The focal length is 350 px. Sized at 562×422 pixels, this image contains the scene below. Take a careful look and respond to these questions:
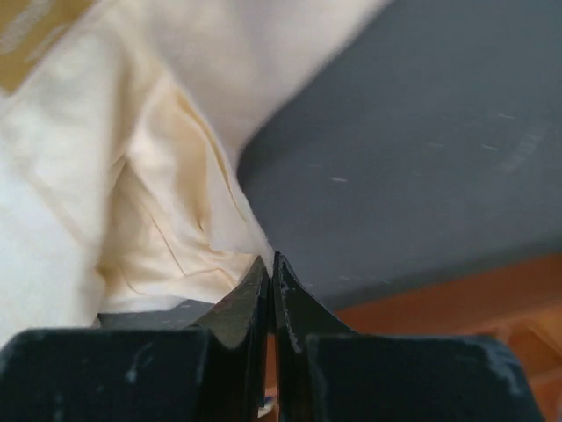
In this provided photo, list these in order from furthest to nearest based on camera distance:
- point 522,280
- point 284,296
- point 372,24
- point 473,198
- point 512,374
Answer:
point 522,280
point 473,198
point 372,24
point 284,296
point 512,374

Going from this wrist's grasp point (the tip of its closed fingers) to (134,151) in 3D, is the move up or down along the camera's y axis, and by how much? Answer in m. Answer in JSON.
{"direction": "up", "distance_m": 0.051}

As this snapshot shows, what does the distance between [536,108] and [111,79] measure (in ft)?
0.844

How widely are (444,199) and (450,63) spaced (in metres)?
0.091

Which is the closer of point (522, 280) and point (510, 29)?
point (510, 29)

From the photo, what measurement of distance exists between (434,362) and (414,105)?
0.664 ft

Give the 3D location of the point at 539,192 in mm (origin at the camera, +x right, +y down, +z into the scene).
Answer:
(200, -16, 262)

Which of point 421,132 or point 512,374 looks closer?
point 512,374

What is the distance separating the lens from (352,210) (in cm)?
23.0

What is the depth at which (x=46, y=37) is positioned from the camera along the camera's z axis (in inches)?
5.74

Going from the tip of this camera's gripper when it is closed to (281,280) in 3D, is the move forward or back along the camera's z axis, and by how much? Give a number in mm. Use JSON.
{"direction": "back", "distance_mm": 40}

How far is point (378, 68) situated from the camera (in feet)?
0.626

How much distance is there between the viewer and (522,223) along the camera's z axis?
27.3 cm

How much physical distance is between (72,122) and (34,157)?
2.7cm

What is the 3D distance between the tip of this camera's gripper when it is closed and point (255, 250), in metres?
0.032

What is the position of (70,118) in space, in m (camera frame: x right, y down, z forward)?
(-0.098, -0.044, 0.158)

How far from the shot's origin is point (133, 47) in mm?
155

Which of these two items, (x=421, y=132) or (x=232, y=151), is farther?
(x=421, y=132)

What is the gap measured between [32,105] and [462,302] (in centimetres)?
29.6

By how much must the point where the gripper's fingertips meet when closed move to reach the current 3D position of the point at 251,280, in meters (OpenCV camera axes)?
(-0.006, 0.001, -0.040)

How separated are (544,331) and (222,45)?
1.165ft

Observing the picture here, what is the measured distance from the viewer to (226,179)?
175mm

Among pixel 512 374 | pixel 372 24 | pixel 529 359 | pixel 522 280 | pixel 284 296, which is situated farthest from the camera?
pixel 529 359

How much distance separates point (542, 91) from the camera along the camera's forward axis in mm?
221

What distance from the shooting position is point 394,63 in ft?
0.629

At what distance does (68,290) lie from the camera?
0.626 feet

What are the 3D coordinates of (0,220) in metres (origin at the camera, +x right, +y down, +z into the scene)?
(-0.145, 0.003, 0.176)
